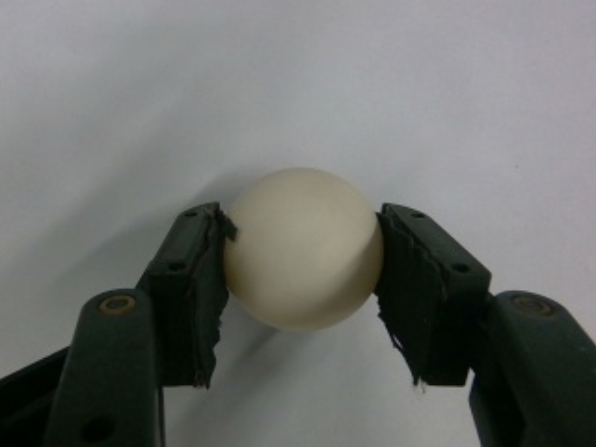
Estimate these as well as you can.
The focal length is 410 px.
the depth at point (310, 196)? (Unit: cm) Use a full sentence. The estimated depth of point (310, 196) from the camera is 7.9 centimetres.
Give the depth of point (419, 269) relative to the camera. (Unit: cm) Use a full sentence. The camera sees point (419, 269) at a depth of 7.7 centimetres.
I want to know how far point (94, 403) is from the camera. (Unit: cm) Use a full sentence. Point (94, 403) sits 4.6 centimetres from the camera.
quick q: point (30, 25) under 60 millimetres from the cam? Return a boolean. False
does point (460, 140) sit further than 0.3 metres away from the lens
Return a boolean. False
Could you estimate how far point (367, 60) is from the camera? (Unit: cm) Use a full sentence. Relative to the camera, point (367, 60) sits at a depth of 13.4 centimetres.
